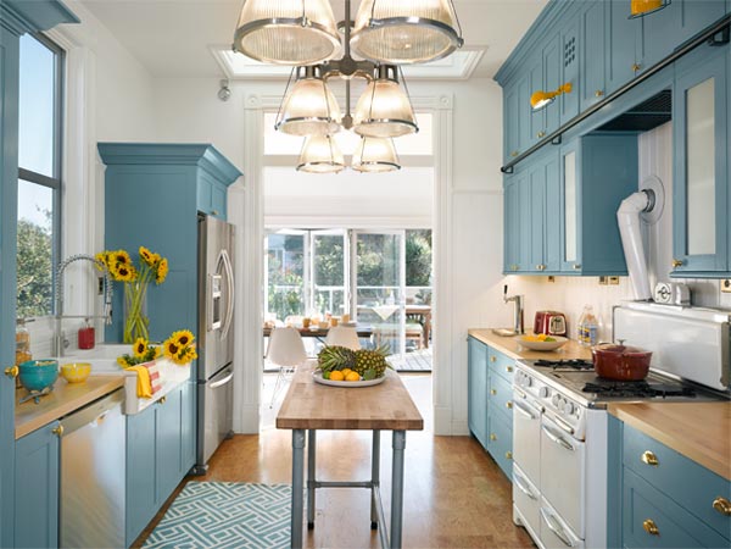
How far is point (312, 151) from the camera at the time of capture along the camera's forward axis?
2.99 m

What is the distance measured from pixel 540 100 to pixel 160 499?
3.25 metres

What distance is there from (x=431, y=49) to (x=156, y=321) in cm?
281

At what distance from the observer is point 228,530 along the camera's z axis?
10.2 feet

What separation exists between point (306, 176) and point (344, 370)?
597 centimetres

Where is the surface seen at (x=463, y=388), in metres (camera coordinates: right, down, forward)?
(0.88, 1.02, 4.88)

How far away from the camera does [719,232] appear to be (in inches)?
76.5

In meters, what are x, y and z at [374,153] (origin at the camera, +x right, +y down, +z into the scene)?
(0.05, -0.67, 3.01)

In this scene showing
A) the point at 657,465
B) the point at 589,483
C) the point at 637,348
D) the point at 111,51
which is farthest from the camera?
the point at 111,51

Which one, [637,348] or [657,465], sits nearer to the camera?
[657,465]

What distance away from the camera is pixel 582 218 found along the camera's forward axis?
125 inches

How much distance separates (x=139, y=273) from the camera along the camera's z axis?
367 centimetres

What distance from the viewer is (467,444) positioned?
4629 mm

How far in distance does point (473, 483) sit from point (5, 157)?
3322 mm

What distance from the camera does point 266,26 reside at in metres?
1.65

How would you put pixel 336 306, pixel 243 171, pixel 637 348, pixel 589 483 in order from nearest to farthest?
1. pixel 589 483
2. pixel 637 348
3. pixel 243 171
4. pixel 336 306

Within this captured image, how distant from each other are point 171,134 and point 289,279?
3915 millimetres

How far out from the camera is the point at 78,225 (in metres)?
3.44

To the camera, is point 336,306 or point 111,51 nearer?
point 111,51

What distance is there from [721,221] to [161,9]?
3.48 m

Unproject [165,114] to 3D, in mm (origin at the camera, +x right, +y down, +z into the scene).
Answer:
(-1780, -1423, 4816)

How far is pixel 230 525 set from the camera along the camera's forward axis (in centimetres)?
315

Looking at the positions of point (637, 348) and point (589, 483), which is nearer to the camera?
point (589, 483)
